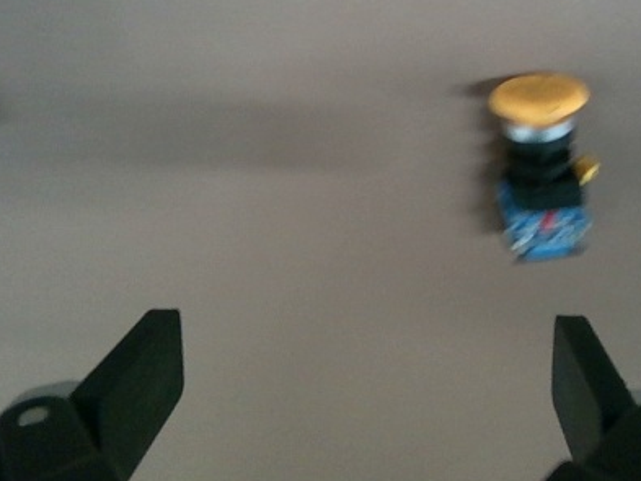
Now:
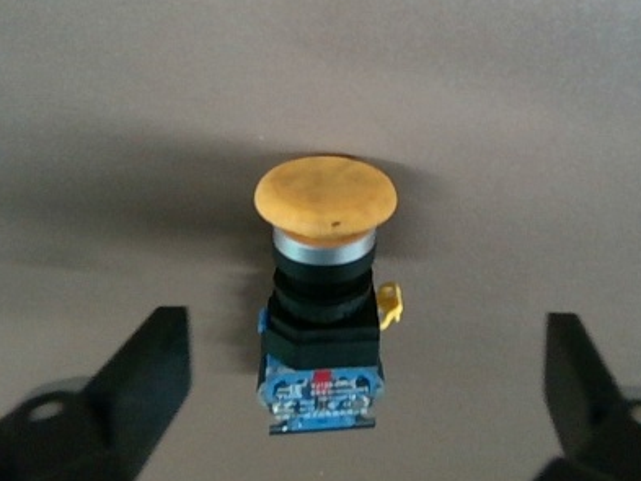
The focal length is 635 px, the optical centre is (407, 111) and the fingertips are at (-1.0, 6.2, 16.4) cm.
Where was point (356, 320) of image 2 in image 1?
[566, 177]
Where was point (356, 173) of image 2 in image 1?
[555, 81]
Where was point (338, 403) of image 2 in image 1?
[558, 238]
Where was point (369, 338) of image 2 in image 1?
[576, 188]
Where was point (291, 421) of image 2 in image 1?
[527, 253]
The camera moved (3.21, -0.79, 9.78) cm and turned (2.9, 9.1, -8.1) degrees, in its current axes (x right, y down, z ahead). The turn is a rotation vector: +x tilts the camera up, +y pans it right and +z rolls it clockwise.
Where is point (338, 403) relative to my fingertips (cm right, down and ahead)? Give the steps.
Same point in image 1: (558, 238)
Lens distortion: small
Corrected for the turn = (558, 238) rotated by (-2.9, -9.1, 8.1) degrees = (435, 281)
Parallax in y = 281 - 403 = -122 px
Pixels from centre = 281 - 111 = 170 px
Depth = (focal length × move down - pixels from centre × move ahead) / parallax = (635 × (-0.79) - 170 × 9.78) / (-122) = (-501.65 - 1662.6) / (-122) = -2164.25 / (-122) = 17.7 cm
Right of the camera = (x - centre x) × depth / focal length = (338 - 407) × 17.7 / 635 = -1.9 cm
Down from the camera = (y - centre y) × depth / focal length = (403 - 111) × 17.7 / 635 = 8.1 cm
From the fingertips = (right, down, depth) - fingertips = (-1.9, 8.1, 17.7) - (-1.0, 6.2, 16.4) = (-0.9, 1.9, 1.3) cm
If I closed now, would that point be between the fingertips? no
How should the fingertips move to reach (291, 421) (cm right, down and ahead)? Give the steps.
Same point in image 1: (527, 253)
Lens distortion: small
Corrected for the turn = (527, 253) rotated by (-2.9, -9.1, 8.1) degrees = (403, 293)
Parallax in y = 293 - 421 = -128 px
Pixels from centre = 293 - 111 = 182 px
Depth = (focal length × move down - pixels from centre × move ahead) / parallax = (635 × (-0.79) - 182 × 9.78) / (-128) = (-501.65 - 1779.96) / (-128) = -2281.61 / (-128) = 17.8 cm
Right of the camera = (x - centre x) × depth / focal length = (291 - 407) × 17.8 / 635 = -3.3 cm
Down from the camera = (y - centre y) × depth / focal length = (421 - 111) × 17.8 / 635 = 8.7 cm
From the fingertips = (right, down, depth) - fingertips = (-3.3, 8.7, 17.8) - (-1.0, 6.2, 16.4) = (-2.3, 2.5, 1.4) cm
If I closed now, would that point be between the fingertips? no
